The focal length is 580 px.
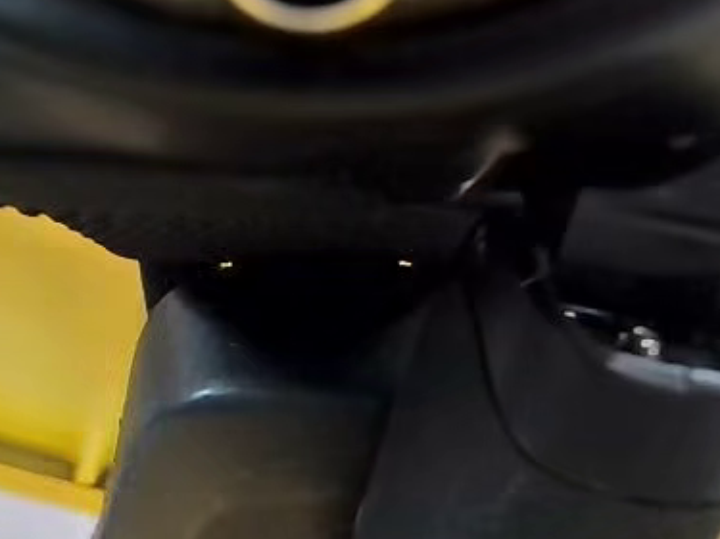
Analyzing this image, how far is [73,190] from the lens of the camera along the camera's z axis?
0.214 ft

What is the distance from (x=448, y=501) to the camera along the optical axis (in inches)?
2.70

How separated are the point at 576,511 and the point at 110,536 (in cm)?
7.0

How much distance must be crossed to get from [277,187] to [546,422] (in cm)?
3.9

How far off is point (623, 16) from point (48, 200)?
5.9 centimetres

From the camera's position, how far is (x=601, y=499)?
6.2 cm

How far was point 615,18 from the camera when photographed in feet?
0.182

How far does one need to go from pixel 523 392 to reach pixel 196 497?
4.8 cm

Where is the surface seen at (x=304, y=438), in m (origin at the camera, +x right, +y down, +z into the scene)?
(-0.007, 0.023, 0.076)

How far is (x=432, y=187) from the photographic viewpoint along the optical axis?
6.7cm

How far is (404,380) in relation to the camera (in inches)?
3.02

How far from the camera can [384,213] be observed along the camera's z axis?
71 millimetres

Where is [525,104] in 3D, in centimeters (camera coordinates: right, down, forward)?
(1.5, -1.5, 5.8)

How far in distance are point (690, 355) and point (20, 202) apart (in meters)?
0.076

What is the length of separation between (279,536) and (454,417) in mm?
35

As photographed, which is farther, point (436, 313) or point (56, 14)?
point (436, 313)

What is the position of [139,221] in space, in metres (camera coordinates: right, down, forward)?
(-0.026, -0.005, 0.069)

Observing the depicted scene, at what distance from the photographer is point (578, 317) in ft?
0.210

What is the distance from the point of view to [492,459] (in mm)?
65
